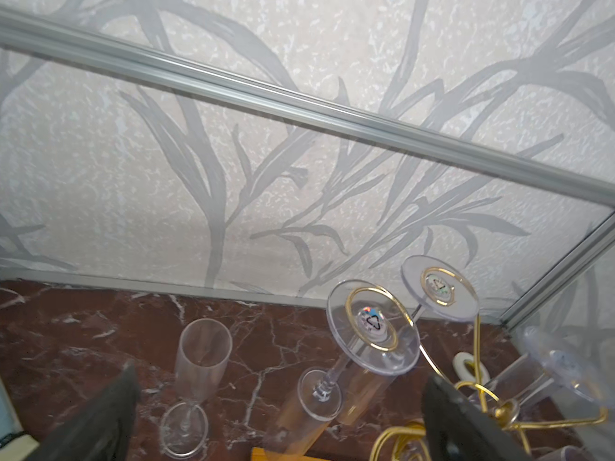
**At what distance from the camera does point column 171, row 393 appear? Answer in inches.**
18.3 in

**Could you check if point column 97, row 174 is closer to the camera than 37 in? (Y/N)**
Y

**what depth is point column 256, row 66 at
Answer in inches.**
15.9 in

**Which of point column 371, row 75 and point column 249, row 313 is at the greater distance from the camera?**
point column 249, row 313

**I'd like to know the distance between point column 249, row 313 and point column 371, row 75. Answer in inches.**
17.7 in

